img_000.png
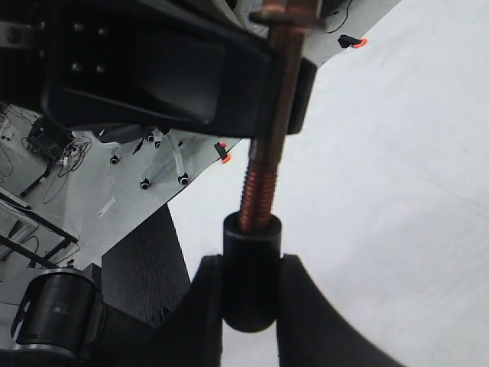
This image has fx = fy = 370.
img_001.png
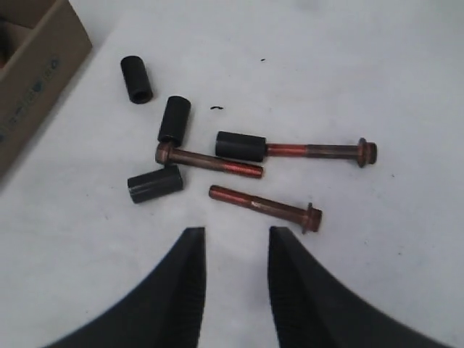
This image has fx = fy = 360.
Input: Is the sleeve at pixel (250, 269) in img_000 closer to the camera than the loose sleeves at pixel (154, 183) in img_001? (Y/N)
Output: Y.
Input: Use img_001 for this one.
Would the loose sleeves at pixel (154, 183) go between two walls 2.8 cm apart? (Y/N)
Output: Y.
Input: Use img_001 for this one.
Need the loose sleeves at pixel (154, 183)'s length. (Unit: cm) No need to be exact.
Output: ~3 cm.
